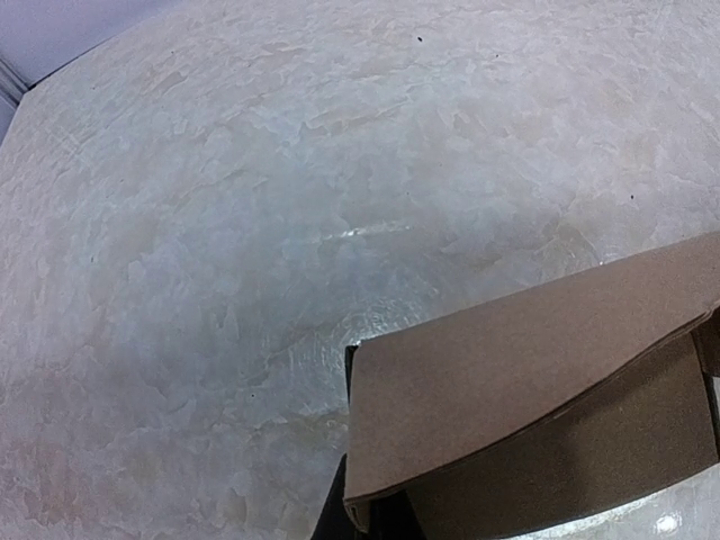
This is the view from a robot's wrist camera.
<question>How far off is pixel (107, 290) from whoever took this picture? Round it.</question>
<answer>26 centimeters.</answer>
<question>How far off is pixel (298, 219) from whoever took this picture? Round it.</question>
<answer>25 centimeters.</answer>
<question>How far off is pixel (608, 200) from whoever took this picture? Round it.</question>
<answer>22 centimeters.</answer>
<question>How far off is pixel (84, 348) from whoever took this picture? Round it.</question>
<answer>24 centimeters.</answer>
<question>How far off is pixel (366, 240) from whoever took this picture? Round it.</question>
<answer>23 centimeters.</answer>
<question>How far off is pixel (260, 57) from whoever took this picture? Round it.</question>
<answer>32 centimeters.</answer>
